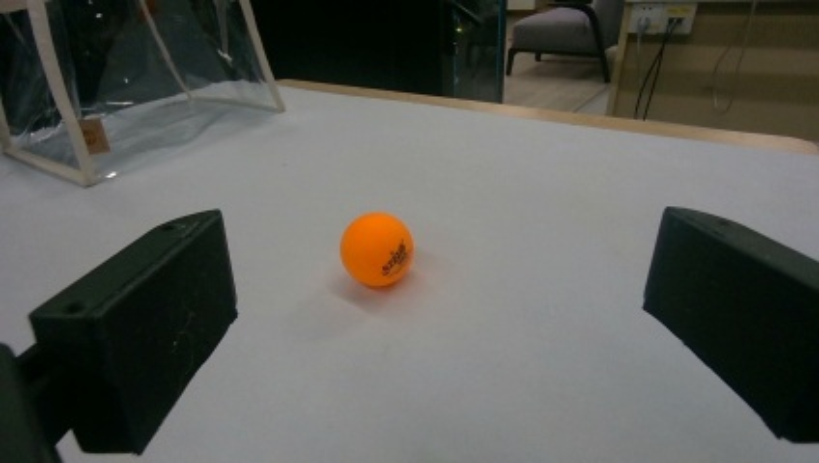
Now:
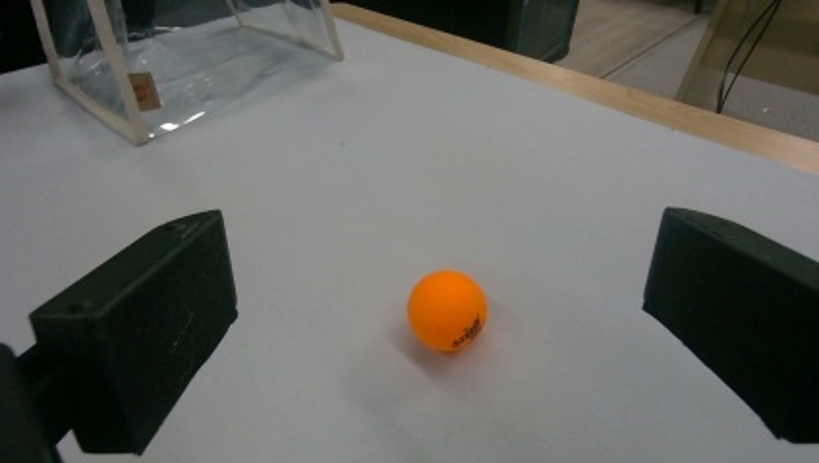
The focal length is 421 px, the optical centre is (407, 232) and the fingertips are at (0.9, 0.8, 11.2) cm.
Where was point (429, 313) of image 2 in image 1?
[358, 245]
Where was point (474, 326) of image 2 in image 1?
[400, 251]
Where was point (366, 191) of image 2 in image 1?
[307, 194]
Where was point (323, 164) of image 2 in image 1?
[267, 180]
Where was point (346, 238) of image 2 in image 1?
[288, 226]
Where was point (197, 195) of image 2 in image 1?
[149, 218]
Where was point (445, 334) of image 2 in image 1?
[373, 260]
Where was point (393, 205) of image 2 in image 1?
[332, 199]
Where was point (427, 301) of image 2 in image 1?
[356, 236]
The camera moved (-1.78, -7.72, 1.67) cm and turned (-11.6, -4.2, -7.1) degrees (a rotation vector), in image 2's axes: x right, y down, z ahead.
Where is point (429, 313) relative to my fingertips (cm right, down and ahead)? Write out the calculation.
Match in image 1: (358, 245)
Lens distortion: small
Corrected for the turn = (358, 245) rotated by (11.6, 4.2, 7.1) degrees = (393, 155)
Disparity in y = 155 - 313 = -158 px
Pixels from centre = 155 - 232 = -77 px
Depth = (focal length * move down - pixels from centre * move ahead) / disparity = (421 * (-7.72) - (-77) * 1.67) / (-158) = (-3250.12 - (-128.59)) / (-158) = -3121.53 / (-158) = 19.8 cm
Right of the camera = (x - centre x) * depth / focal length = (429 - 407) * 19.8 / 421 = 1.0 cm
Down from the camera = (y - centre y) * depth / focal length = (313 - 232) * 19.8 / 421 = 3.8 cm
Offset = (right, down, depth) - fingertips = (1.0, 3.8, 19.8) - (0.9, 0.8, 11.2) = (0.1, 3.0, 8.6) cm
Between the fingers? no
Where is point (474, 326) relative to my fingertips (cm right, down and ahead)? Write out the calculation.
Match in image 1: (400, 251)
Lens distortion: small
Corrected for the turn = (400, 251) rotated by (11.6, 4.2, 7.1) degrees = (434, 166)
Disparity in y = 166 - 326 = -160 px
Pixels from centre = 166 - 232 = -66 px
Depth = (focal length * move down - pixels from centre * move ahead) / disparity = (421 * (-7.72) - (-66) * 1.67) / (-160) = (-3250.12 - (-110.22)) / (-160) = -3139.9 / (-160) = 19.6 cm
Right of the camera = (x - centre x) * depth / focal length = (474 - 407) * 19.6 / 421 = 3.1 cm
Down from the camera = (y - centre y) * depth / focal length = (326 - 232) * 19.6 / 421 = 4.4 cm
Offset = (right, down, depth) - fingertips = (3.1, 4.4, 19.6) - (0.9, 0.8, 11.2) = (2.2, 3.6, 8.4) cm
Between the fingers? no
